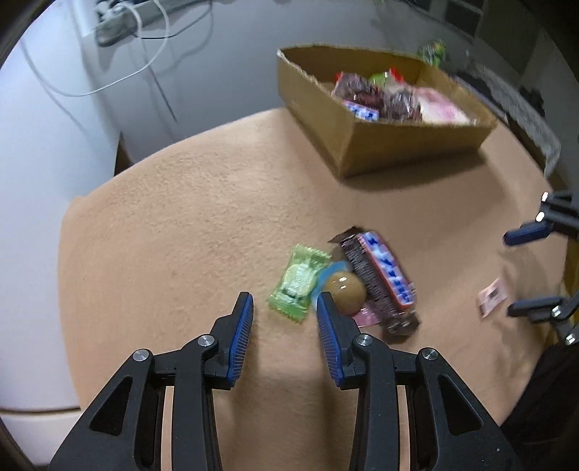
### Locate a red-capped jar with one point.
No red-capped jar visible

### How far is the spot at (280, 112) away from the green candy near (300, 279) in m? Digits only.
0.180

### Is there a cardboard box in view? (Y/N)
Y

